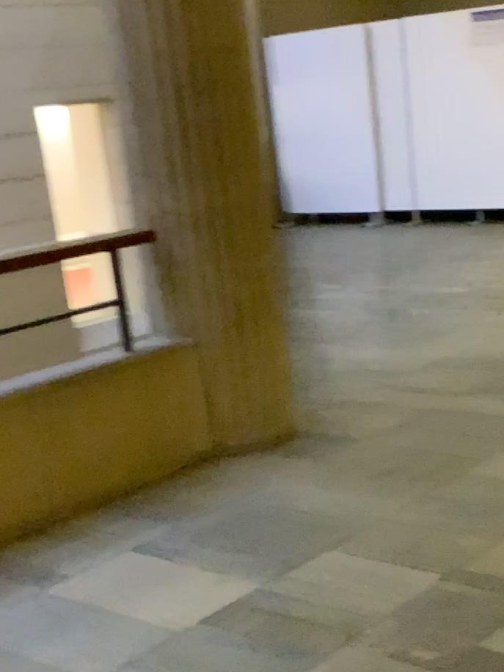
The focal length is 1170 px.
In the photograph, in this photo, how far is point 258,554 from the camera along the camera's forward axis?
3.68 meters

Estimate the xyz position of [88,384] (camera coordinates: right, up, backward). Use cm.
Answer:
(-59, -18, -434)

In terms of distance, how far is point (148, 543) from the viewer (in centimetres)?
389

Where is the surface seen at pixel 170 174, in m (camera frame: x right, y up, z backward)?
(-0.30, 0.61, -4.54)

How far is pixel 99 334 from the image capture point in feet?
15.4

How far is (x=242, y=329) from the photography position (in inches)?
186

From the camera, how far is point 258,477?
4.39m

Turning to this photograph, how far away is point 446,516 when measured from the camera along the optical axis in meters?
3.79

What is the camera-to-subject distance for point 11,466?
409 cm

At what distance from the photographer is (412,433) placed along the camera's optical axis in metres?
4.66

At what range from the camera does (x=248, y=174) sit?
4.66 m
